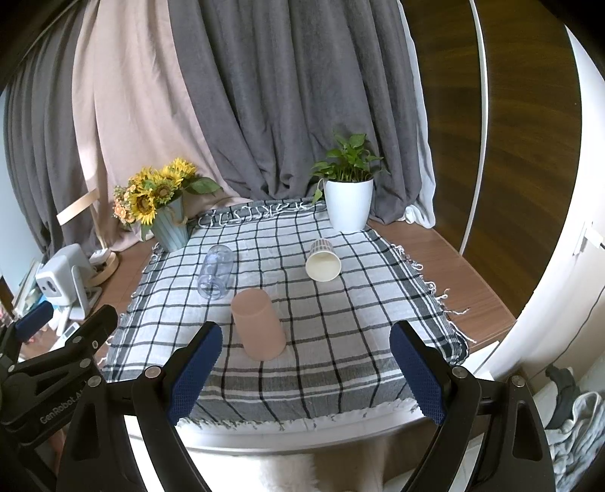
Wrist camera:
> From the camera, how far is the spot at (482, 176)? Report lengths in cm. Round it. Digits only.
40
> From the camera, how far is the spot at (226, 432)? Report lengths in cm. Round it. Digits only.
44
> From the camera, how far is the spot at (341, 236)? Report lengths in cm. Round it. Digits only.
64
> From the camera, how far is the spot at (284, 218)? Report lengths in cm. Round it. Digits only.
77
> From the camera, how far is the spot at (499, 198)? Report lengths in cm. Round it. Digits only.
36
